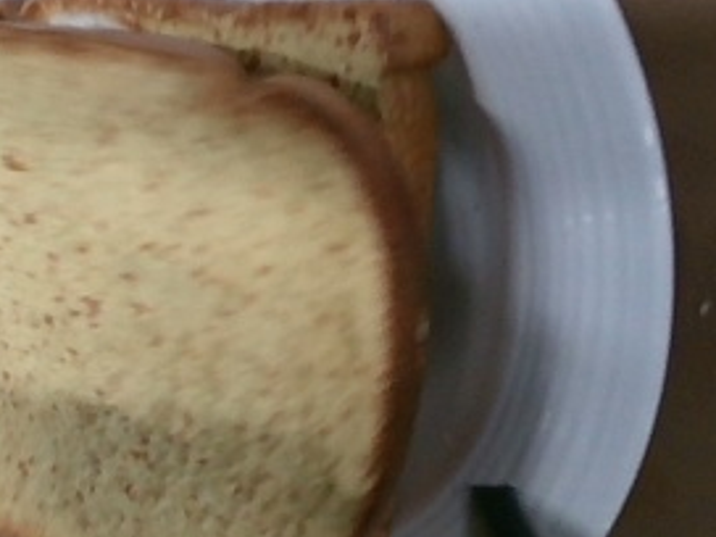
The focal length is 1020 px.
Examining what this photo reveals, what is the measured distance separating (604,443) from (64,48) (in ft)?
0.384

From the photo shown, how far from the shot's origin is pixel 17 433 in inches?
8.55

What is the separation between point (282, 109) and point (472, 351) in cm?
6.0

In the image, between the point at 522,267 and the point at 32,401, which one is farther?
the point at 32,401

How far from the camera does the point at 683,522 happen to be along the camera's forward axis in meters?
0.213

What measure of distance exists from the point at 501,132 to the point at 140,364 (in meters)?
0.082

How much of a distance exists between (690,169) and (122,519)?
131mm

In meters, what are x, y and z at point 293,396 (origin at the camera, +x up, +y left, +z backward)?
(-0.023, 0.012, -0.188)

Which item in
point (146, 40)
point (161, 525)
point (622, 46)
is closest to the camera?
point (622, 46)

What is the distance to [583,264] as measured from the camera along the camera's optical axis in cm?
17.6

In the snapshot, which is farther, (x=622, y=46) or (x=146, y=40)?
(x=146, y=40)

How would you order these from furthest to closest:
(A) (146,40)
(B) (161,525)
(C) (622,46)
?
(B) (161,525) > (A) (146,40) > (C) (622,46)

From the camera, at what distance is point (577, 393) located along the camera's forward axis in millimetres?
182

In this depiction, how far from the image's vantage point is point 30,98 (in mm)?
185

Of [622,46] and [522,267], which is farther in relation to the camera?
[522,267]

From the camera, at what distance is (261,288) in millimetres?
184

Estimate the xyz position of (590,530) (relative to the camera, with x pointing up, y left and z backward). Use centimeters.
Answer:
(-4.4, -4.0, -18.6)

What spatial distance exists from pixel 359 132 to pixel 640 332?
0.185ft

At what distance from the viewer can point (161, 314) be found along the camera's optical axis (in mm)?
193

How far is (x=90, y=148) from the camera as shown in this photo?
0.185m

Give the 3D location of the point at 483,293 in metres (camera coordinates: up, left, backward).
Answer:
(-0.004, -0.023, -0.193)

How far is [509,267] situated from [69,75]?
0.087 metres

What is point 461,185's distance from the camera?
0.193 m
